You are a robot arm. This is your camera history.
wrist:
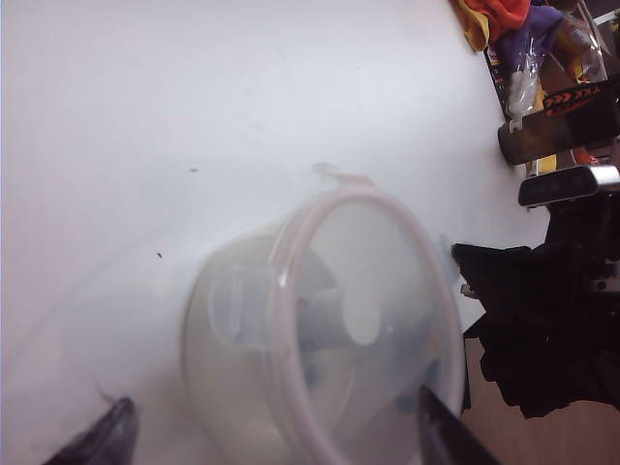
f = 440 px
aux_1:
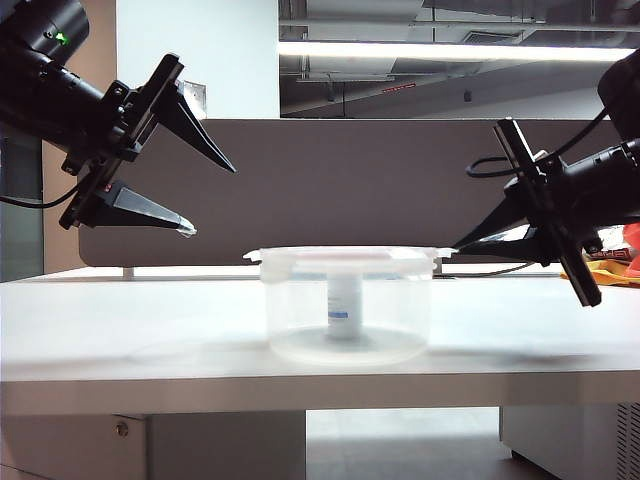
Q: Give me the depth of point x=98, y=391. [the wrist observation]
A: 8 inches.
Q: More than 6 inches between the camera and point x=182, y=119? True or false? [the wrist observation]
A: True.
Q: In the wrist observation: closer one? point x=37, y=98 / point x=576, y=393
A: Point x=37, y=98.
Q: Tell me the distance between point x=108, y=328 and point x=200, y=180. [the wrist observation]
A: 4 inches.
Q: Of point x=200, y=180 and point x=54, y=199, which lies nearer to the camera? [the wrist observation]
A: Point x=54, y=199.
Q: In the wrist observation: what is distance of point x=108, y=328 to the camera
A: 8 inches.
